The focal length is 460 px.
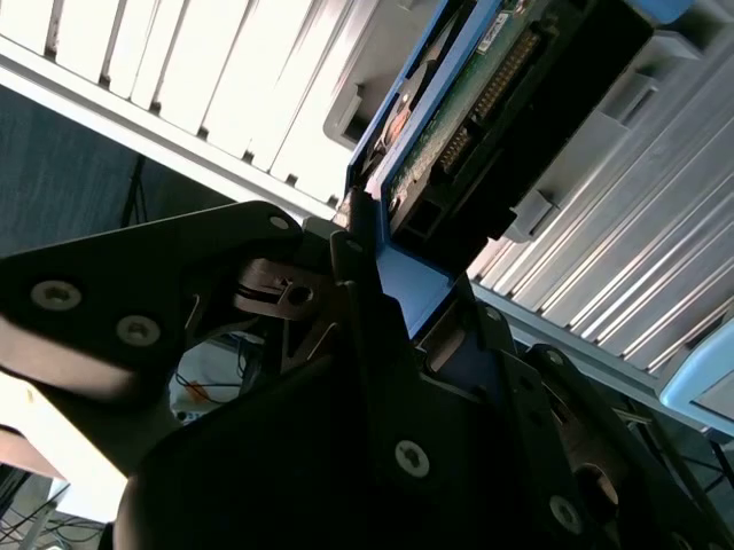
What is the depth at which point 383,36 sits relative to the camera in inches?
12.68

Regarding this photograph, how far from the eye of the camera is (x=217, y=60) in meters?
0.338

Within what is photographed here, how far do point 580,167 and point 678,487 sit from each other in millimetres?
329

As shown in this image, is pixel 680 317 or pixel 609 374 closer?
pixel 680 317

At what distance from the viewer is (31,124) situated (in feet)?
3.720

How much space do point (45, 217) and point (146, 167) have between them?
363mm

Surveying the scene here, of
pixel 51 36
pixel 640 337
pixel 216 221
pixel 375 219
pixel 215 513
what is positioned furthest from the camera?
pixel 640 337

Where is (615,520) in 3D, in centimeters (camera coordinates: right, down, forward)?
(5.1, 5.1, 9.2)

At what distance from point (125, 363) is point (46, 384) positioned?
0.013 m

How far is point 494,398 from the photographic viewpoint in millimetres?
92

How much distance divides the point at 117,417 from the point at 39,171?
4.716ft

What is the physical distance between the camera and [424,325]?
138mm

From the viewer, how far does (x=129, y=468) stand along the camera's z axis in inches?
2.44

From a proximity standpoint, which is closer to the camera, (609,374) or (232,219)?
(232,219)

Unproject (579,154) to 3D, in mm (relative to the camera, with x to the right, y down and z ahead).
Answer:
(174, -96, 366)

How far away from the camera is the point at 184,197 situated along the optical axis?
123.3 cm

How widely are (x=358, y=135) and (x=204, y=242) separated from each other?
263 millimetres

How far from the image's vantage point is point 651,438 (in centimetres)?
149.5

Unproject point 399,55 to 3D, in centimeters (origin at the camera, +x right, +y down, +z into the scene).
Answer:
(2.5, -15.8, 32.8)

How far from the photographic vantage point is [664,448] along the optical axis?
146.7 cm

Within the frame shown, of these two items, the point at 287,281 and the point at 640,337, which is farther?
the point at 640,337

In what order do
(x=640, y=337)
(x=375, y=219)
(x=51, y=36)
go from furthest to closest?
1. (x=640, y=337)
2. (x=51, y=36)
3. (x=375, y=219)

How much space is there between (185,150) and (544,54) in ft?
1.125
